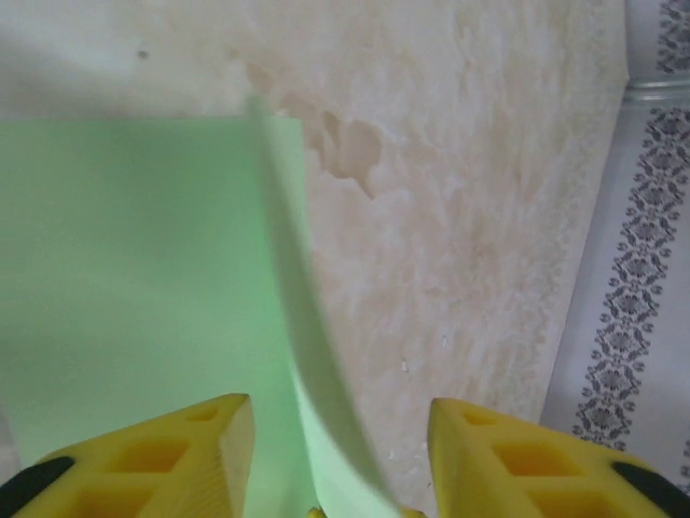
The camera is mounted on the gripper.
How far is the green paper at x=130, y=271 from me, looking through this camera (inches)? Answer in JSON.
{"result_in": 4.3}
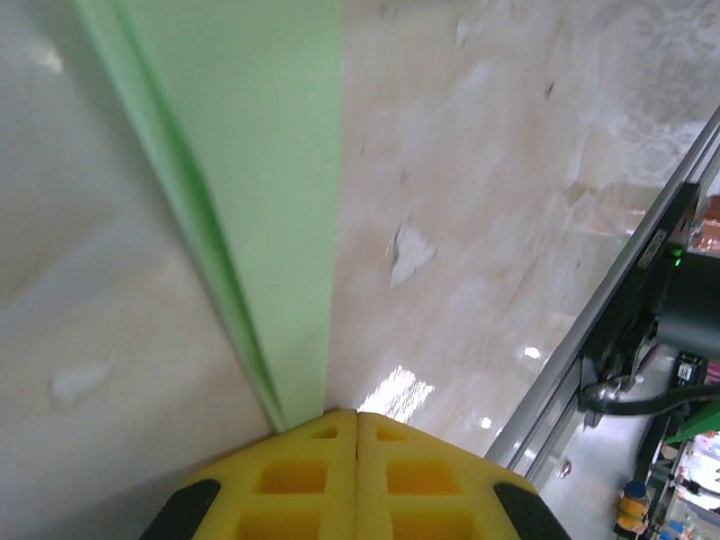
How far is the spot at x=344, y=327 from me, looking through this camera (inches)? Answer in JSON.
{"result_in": 3.4}
